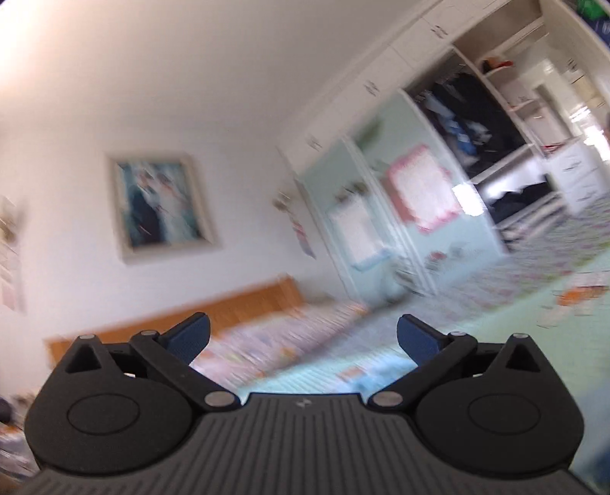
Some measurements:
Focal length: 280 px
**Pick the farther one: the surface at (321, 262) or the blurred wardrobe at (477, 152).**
The surface at (321, 262).

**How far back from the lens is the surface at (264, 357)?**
115.3 centimeters.

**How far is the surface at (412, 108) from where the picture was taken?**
209.9 centimeters.

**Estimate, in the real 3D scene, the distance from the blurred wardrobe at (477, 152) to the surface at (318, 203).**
164.7 centimeters.

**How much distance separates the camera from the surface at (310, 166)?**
290.9 centimeters.

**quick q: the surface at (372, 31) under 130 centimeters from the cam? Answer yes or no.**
No.

